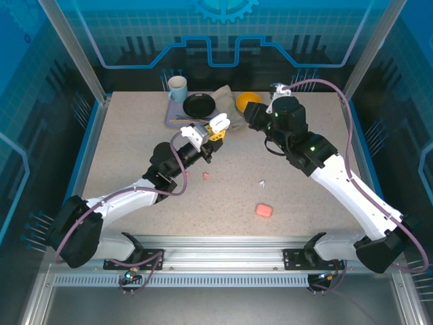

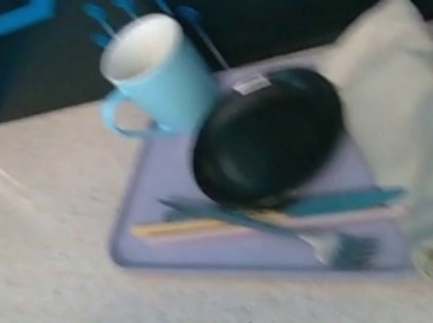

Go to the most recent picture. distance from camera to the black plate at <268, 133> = 0.603 m
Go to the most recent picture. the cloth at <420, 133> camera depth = 0.496 m
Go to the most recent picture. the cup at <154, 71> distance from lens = 0.594 m
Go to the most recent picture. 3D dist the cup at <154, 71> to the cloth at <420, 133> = 0.231 m
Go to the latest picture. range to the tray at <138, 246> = 0.619 m
